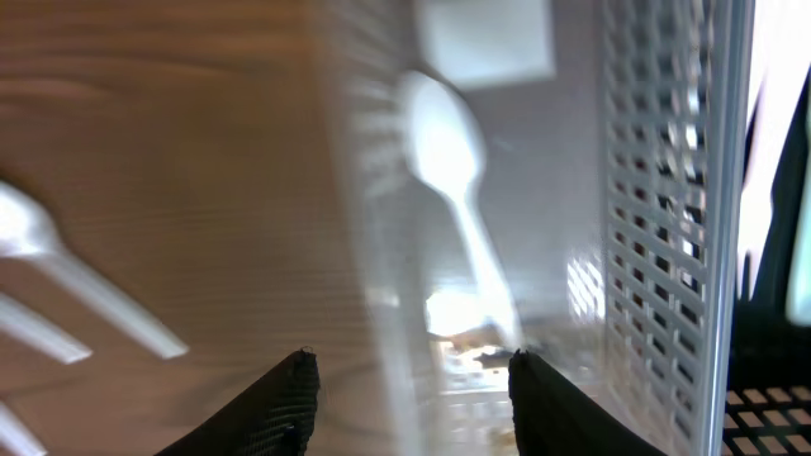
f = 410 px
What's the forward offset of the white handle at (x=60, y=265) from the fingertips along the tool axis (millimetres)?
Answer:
162 mm.
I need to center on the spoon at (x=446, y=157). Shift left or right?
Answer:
Right.
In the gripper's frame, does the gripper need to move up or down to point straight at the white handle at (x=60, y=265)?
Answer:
Down.
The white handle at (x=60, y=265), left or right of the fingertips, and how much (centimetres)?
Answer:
Left 23.3 cm.
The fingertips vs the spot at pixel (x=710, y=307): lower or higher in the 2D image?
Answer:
Lower.
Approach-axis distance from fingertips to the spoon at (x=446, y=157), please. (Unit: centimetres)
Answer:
15.6 cm.
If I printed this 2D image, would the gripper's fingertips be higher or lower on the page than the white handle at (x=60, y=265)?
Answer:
Lower.
